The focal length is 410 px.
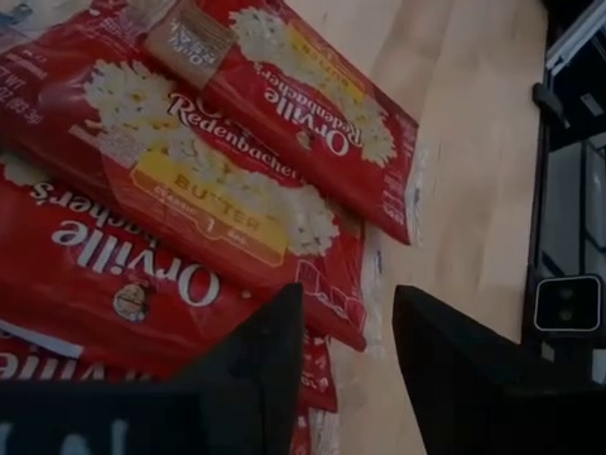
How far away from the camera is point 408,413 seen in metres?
0.226

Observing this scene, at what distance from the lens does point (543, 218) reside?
0.377 meters

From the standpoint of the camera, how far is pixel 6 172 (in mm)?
121

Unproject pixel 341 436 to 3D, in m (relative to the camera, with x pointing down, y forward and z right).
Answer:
(0.103, 0.198, 0.019)

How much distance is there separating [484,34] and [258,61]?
0.311 meters

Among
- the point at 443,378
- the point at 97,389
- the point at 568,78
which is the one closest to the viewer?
the point at 97,389

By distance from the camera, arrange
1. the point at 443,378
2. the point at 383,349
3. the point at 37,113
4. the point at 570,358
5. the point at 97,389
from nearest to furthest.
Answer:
the point at 97,389, the point at 443,378, the point at 37,113, the point at 383,349, the point at 570,358

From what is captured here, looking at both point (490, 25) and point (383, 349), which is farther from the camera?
point (490, 25)

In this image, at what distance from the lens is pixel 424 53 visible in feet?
1.089

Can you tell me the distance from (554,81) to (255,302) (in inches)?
20.12

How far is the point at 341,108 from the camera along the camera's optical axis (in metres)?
0.233

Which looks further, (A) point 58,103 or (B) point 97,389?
(A) point 58,103

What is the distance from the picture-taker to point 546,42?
1.656 ft

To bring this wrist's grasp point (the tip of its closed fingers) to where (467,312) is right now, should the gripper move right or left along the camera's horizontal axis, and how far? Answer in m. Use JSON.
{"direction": "right", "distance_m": 0.100}

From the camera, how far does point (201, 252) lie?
0.467 ft

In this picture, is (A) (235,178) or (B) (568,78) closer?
(A) (235,178)

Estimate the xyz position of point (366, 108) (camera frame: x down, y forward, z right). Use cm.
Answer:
(-7.3, 25.1, 3.9)

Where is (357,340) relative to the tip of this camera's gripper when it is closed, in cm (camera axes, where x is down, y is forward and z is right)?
(2.8, 6.4, 1.0)

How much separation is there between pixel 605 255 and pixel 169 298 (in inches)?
130.25

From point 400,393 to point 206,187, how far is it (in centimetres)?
15.7

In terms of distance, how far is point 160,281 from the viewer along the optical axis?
5.28 inches

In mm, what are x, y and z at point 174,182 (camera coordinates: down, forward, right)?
(-16, 148, -46)

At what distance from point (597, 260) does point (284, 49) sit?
3083mm

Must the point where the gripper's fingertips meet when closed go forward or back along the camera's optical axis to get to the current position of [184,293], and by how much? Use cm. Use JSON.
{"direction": "forward", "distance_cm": 2.8}

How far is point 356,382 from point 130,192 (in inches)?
5.79

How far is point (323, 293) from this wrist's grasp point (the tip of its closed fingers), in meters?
0.063

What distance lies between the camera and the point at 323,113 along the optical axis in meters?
0.221
